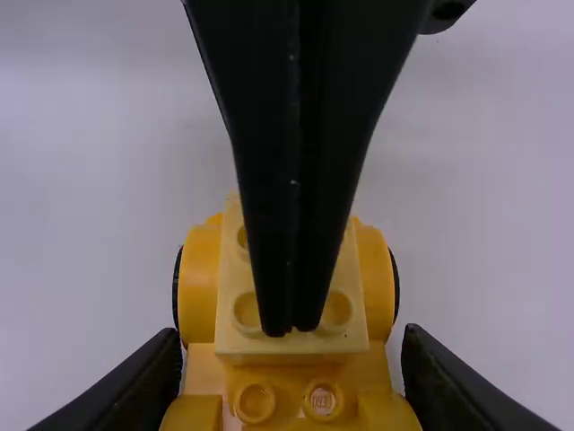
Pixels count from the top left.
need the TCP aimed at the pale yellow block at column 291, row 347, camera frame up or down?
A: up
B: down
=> A
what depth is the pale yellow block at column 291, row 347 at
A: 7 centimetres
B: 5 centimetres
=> A
